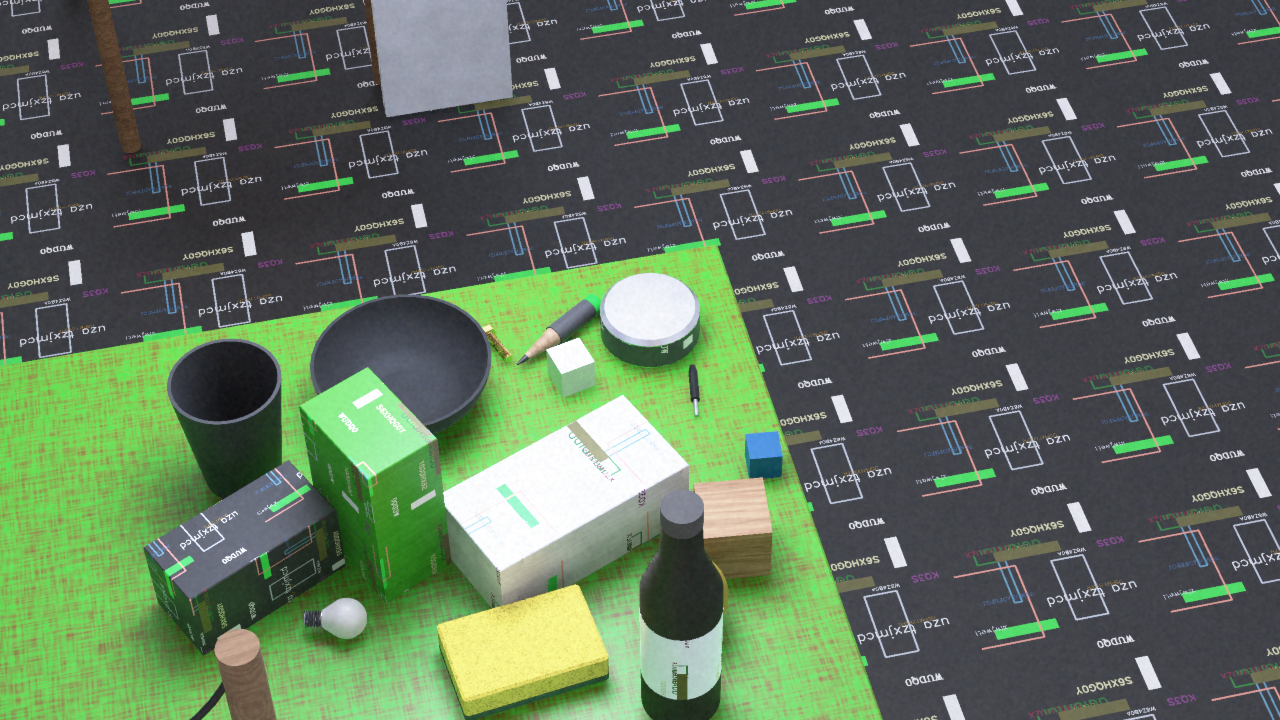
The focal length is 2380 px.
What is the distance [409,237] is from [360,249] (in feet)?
0.230

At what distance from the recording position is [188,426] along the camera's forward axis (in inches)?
72.67

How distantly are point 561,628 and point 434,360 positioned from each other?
314 mm

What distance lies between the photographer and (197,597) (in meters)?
1.771

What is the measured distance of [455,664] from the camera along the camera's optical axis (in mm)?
1778

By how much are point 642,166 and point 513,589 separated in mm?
1637

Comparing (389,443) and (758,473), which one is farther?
(758,473)

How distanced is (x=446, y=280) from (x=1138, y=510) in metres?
0.973

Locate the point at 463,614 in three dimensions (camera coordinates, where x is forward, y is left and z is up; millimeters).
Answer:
(1845, 137, -198)

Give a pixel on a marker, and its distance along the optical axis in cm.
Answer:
(565, 326), 202.1 cm

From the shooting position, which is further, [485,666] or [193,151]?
[193,151]

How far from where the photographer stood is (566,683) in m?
1.786

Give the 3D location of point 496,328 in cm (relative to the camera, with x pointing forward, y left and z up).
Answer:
(204.4, 12.3, 2.7)

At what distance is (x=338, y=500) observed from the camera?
1821 millimetres

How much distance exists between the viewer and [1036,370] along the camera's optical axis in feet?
10.242

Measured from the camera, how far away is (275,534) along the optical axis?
5.927 ft

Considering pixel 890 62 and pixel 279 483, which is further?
pixel 890 62

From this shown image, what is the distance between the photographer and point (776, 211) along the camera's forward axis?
3.322m

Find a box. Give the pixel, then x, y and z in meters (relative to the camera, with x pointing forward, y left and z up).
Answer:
[563, 505], at (1.828, 0.059, -0.112)
